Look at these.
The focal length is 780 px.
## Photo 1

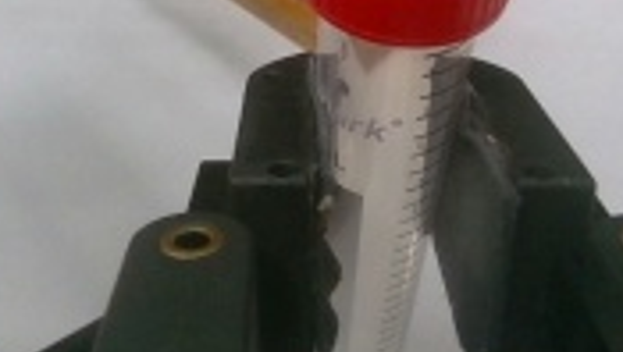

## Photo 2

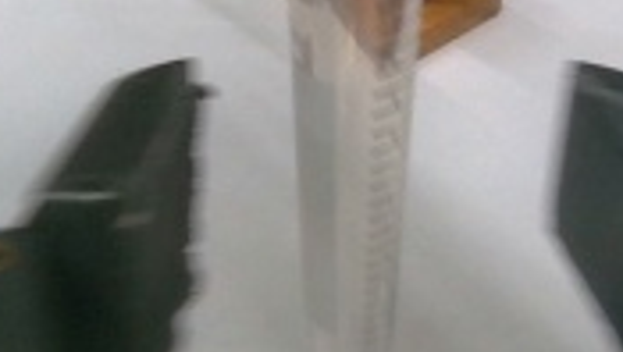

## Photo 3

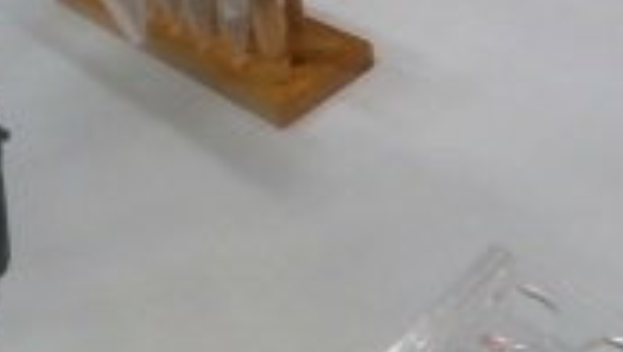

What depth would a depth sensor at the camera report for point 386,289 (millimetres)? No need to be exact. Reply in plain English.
From the viewpoint of this photo, point 386,289 is 296 millimeters away.
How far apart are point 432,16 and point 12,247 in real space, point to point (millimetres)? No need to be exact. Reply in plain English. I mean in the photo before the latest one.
distance from point 432,16 to point 12,247 is roughly 290 millimeters
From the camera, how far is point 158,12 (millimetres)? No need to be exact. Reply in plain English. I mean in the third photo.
The distance from the camera to point 158,12 comes out to 454 millimeters.
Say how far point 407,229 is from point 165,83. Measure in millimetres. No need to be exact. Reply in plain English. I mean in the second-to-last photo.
Between point 407,229 and point 165,83, the distance is 189 millimeters.
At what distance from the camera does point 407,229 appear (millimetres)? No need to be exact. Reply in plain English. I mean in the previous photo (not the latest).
The distance between the lens and point 407,229 is 277 millimeters.
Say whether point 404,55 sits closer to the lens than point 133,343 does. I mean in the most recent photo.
No
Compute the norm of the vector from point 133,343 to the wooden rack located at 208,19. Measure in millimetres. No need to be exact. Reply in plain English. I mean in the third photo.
From point 133,343 to the wooden rack located at 208,19 it is 179 millimeters.
